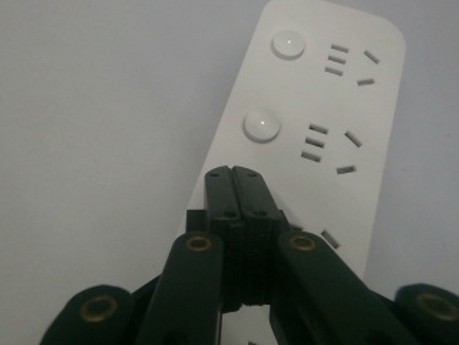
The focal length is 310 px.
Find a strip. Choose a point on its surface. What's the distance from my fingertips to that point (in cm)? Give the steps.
Where the fingertips would meet: pixel (220, 190), depth ≈ 11.2 cm
Strip: pixel (336, 92), depth ≈ 13.2 cm
Forward = object depth - fingertip depth = 13.2 - 11.2 = 2.0 cm
Right of the fingertips ≈ 5.1 cm
Down from the fingertips ≈ -4.0 cm
Straight-line distance = sqrt(forward^2 + right^2 + down^2) = sqrt(2.0^2 + 5.1^2 + (-4.0)^2) = 6.8 cm
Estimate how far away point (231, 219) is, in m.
0.07
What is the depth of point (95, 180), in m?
0.15
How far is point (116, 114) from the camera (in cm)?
16.6
